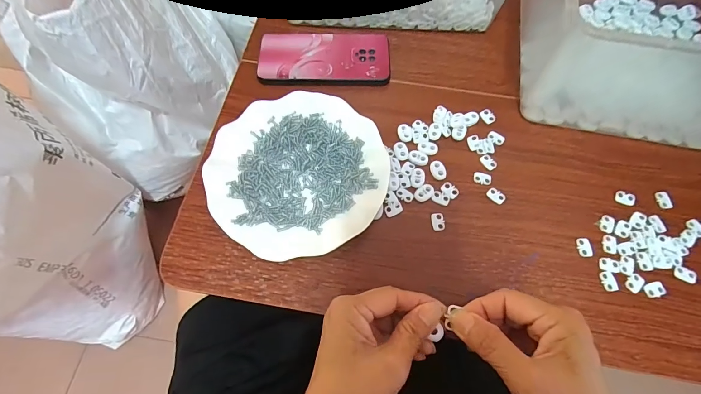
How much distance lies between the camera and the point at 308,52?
430 millimetres

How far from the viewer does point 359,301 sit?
24.5cm

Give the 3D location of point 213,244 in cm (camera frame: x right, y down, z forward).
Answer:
(-13.9, 4.9, 34.3)

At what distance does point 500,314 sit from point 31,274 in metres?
0.727

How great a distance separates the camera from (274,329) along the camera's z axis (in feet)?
1.355

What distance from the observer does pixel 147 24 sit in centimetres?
56.1

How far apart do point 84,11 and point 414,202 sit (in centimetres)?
53.7

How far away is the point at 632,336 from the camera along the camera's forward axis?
309mm

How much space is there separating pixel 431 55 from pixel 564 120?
18.0 cm

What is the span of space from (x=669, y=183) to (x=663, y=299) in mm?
128

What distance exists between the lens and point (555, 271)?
333mm

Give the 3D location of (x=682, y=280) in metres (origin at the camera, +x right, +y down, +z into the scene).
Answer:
(0.318, 0.080, 0.324)

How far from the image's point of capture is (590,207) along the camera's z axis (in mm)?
358

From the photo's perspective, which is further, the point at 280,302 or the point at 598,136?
the point at 598,136

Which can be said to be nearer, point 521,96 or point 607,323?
point 607,323

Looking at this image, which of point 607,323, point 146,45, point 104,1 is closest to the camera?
point 607,323

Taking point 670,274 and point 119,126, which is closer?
point 670,274

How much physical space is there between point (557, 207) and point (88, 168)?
2.300 ft

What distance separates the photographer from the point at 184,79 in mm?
631

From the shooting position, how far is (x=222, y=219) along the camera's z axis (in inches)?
12.86

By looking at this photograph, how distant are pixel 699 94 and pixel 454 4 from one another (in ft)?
1.007

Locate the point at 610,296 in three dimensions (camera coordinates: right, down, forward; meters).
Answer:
(0.248, 0.095, 0.322)

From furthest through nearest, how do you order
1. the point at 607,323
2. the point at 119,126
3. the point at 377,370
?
the point at 119,126 → the point at 607,323 → the point at 377,370
